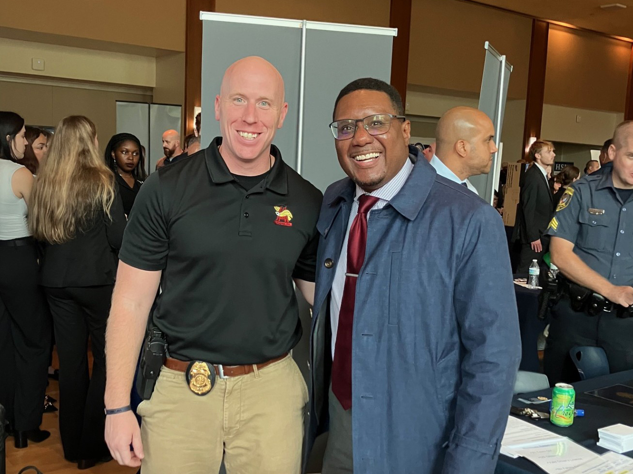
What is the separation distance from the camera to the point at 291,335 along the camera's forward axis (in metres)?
1.74

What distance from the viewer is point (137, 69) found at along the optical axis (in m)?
9.16

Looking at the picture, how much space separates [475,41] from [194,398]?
11087 millimetres

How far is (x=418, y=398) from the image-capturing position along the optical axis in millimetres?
1463

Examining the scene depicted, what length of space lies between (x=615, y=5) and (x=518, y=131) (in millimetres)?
2743

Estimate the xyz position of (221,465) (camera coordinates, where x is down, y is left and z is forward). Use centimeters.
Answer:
(68, 29, 187)

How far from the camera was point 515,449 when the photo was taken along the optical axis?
1.69 meters

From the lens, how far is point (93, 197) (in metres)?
3.14

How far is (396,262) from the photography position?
148cm

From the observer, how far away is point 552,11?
1173 cm

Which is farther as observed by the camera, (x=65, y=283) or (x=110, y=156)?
(x=110, y=156)

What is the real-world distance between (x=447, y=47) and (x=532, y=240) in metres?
5.62

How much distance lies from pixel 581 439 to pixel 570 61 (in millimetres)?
12713

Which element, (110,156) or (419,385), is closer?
(419,385)

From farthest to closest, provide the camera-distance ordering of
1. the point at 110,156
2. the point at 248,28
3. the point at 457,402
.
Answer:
the point at 110,156
the point at 248,28
the point at 457,402

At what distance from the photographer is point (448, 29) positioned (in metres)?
11.1

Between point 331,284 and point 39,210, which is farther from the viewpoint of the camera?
point 39,210

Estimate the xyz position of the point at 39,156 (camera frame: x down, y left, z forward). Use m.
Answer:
(-0.51, 1.76, 3.97)

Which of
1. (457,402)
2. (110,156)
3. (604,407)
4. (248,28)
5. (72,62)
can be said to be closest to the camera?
(457,402)

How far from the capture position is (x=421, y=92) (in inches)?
467

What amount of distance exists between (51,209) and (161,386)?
1.84 metres

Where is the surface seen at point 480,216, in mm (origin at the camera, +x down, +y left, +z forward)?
(-47, -370, 1410)

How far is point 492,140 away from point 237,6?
6.25 m
